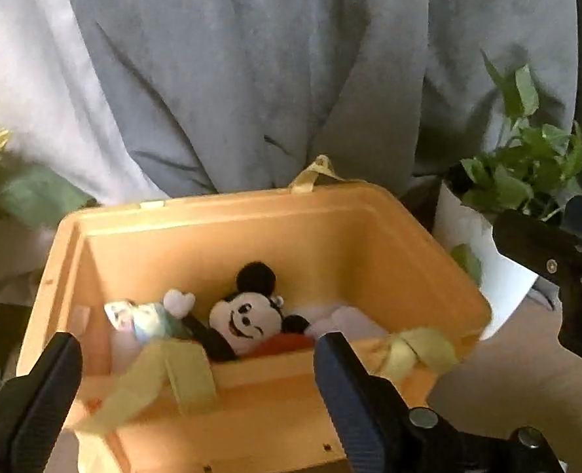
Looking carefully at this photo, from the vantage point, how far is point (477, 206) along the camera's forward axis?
12.90 inches

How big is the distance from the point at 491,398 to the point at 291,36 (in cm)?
39.4

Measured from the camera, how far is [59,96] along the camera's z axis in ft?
0.959

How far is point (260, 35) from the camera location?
1.050 feet

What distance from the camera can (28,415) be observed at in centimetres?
6.6

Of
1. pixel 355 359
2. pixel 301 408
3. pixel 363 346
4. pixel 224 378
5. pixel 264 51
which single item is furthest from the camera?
pixel 264 51

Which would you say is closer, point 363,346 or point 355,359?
point 355,359

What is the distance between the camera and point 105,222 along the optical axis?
30.8 cm

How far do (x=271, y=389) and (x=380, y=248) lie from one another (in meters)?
0.199

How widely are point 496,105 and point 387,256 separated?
23.8cm

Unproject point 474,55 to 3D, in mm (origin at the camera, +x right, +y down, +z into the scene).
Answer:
(210, -190, 376)

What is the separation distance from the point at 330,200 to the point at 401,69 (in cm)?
13.8

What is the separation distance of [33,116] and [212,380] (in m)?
0.270

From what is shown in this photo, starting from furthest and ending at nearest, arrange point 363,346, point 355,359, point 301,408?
1. point 301,408
2. point 363,346
3. point 355,359

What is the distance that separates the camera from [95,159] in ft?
1.123

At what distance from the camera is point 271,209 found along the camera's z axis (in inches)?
13.77

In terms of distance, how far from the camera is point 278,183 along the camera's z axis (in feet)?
1.429

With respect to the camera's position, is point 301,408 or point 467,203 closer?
point 301,408

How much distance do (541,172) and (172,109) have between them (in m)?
0.349

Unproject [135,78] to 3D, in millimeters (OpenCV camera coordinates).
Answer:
(-148, -159, 356)

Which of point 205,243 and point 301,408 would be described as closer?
point 301,408

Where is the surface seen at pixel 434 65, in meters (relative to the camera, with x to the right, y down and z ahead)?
(0.178, -0.195, 0.424)

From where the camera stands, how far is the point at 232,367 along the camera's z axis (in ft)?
0.638
